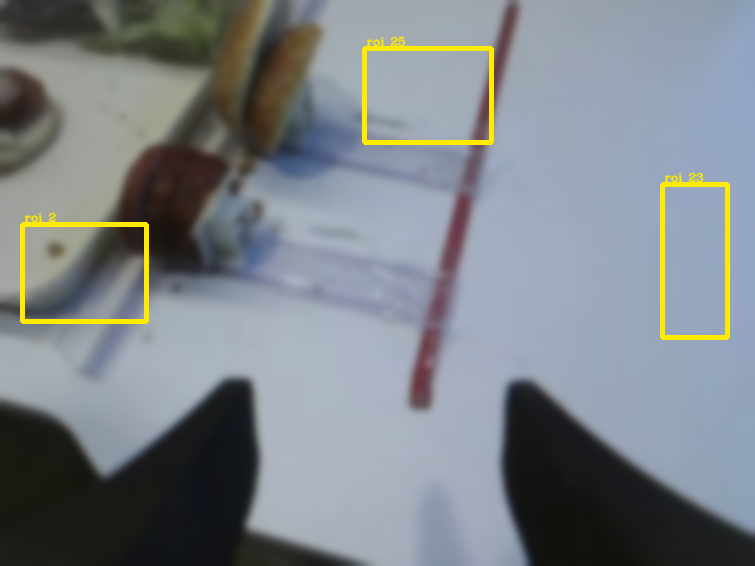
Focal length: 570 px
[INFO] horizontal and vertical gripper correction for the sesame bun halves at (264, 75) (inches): 2.5 left and 2.1 up
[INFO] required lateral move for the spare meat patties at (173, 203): left
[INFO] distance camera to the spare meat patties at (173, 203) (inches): 11.7
